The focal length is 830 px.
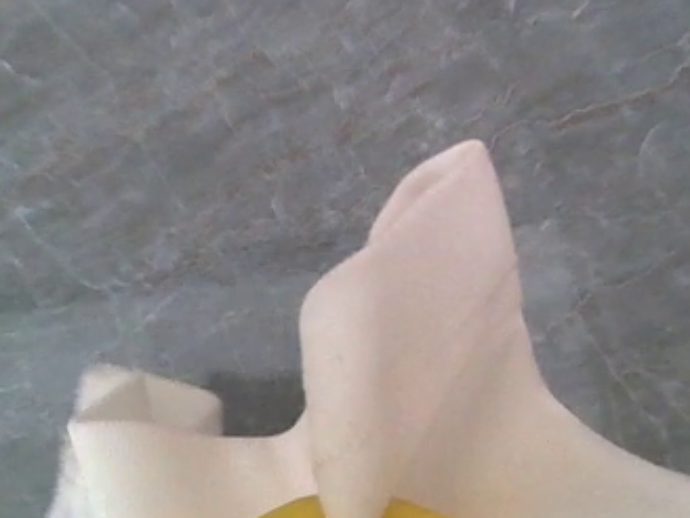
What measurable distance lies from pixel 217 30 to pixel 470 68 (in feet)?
0.256

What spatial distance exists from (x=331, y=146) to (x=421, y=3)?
0.053 metres

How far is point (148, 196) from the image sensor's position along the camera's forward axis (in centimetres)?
24.5

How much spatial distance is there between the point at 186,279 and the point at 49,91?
2.86 inches

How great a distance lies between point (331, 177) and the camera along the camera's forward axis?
0.797ft

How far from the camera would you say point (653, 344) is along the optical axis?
0.232 meters

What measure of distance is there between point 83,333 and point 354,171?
3.62 inches

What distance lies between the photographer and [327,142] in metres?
0.245

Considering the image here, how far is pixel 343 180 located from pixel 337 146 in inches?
0.41

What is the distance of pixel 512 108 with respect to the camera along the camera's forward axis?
0.243 meters

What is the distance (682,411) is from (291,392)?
4.33 inches

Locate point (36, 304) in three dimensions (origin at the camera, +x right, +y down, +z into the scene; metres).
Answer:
(-0.090, 0.013, 0.243)

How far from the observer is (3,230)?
0.246 metres

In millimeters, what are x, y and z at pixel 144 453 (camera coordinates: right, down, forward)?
(-40, 39, 166)

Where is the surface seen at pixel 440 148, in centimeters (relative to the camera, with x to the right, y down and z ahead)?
(2.8, -3.3, 24.2)

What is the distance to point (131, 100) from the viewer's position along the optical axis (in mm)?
249

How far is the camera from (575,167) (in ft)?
0.786

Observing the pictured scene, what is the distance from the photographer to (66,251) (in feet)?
0.801
